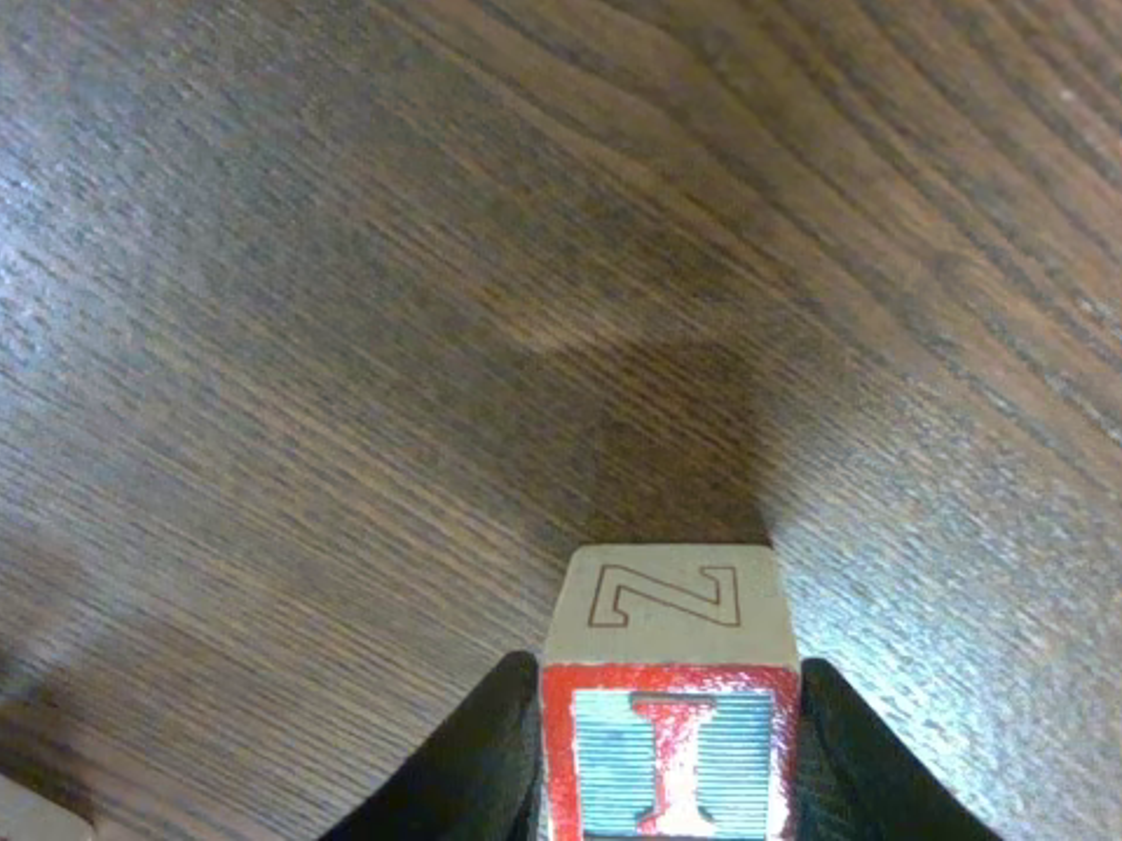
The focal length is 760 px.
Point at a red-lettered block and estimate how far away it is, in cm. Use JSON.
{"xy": [673, 661], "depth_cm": 8.5}
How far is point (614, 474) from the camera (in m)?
0.112
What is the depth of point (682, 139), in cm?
10.0
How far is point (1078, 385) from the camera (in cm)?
10.7
